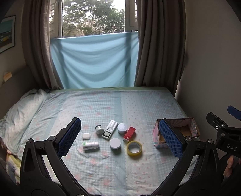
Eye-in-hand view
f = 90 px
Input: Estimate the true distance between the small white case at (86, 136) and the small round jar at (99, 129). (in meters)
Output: 0.112m
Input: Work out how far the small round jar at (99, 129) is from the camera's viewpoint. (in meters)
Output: 0.587m
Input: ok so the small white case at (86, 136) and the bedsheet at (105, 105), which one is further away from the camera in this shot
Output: the bedsheet
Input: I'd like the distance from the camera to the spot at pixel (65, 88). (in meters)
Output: 1.302m
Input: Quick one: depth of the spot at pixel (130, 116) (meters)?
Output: 0.730m
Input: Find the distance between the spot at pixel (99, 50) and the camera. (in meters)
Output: 1.045m
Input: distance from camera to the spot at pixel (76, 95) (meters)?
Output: 0.950m
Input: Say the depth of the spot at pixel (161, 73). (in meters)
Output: 1.056m
